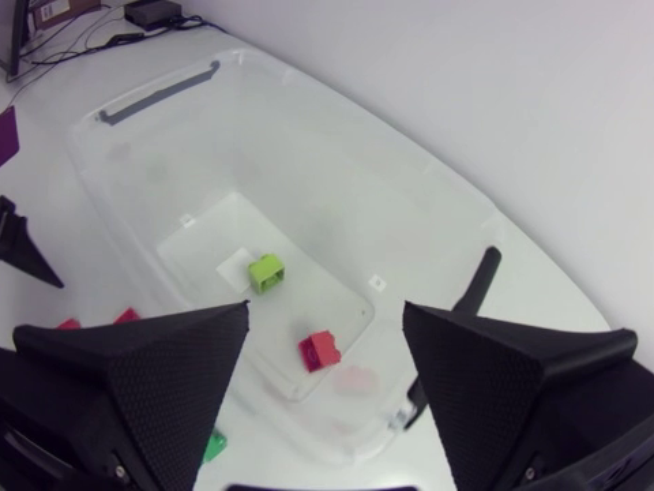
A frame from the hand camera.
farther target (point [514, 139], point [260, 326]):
Point [514, 139].
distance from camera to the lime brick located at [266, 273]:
29.3 cm.
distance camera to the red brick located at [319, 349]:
25.8 cm.
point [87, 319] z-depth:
25.0 cm.
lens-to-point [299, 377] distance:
27.6 cm.
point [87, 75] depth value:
46.2 cm.
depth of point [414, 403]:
11.3 cm.
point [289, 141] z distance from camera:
27.2 cm.
